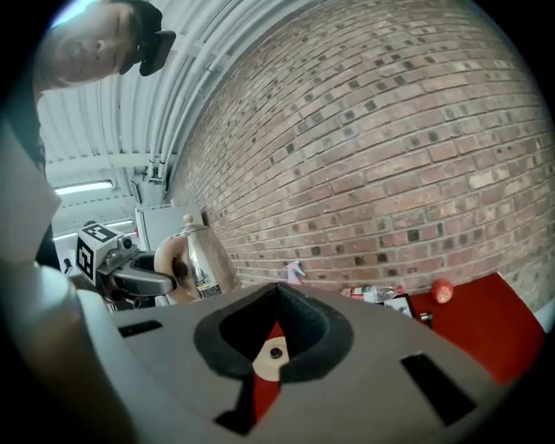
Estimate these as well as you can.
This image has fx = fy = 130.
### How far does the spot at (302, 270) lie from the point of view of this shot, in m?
0.60 m

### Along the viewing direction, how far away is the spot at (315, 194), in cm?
50 cm

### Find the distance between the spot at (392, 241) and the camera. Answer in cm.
35 cm

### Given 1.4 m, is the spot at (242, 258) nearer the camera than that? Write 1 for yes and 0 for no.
1

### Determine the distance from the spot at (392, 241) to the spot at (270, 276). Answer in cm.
64 cm

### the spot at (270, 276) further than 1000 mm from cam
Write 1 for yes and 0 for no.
0

